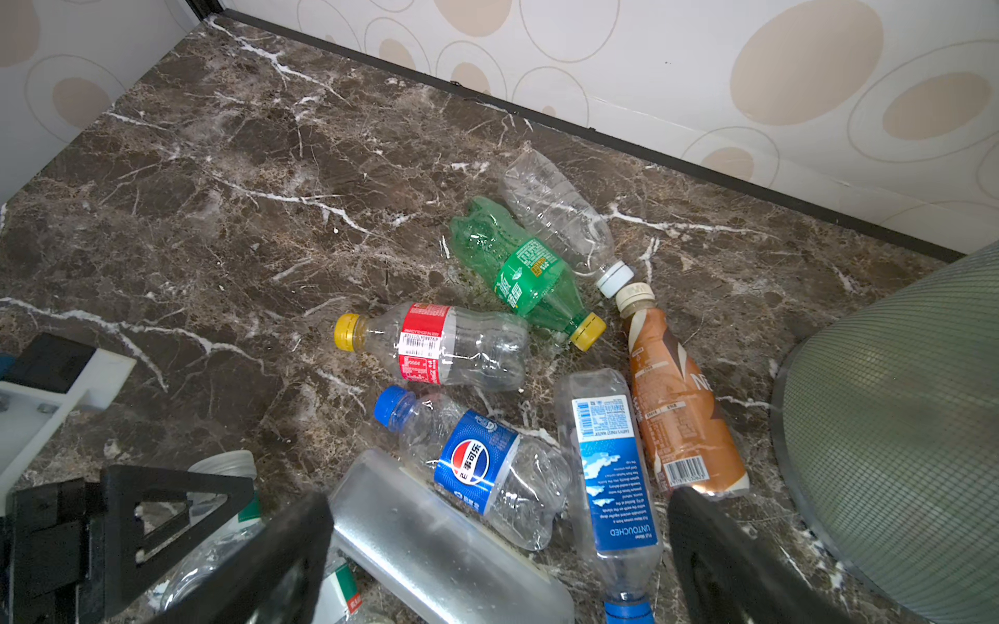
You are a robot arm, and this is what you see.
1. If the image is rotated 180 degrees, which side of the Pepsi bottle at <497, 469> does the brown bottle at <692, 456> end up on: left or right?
Left.
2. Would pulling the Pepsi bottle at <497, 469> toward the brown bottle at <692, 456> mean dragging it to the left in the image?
No.
